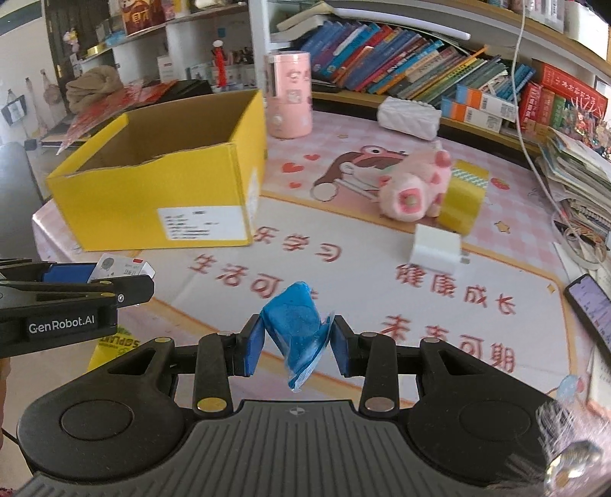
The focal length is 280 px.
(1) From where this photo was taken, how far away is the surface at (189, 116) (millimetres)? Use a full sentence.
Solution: The distance from the camera to the surface at (189, 116) is 385 mm.
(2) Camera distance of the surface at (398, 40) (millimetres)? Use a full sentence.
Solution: From the viewpoint of this photo, the surface at (398, 40) is 483 mm away.
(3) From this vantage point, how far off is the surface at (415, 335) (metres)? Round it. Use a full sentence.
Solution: From the lens, the surface at (415, 335) is about 0.22 m away.
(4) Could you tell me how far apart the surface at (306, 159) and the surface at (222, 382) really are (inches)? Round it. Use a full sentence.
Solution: Measured point to point, the surface at (306, 159) and the surface at (222, 382) are 16 in apart.
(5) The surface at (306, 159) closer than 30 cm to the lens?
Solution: no
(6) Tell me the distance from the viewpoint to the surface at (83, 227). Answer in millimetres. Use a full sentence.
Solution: The range from the camera to the surface at (83, 227) is 274 mm.
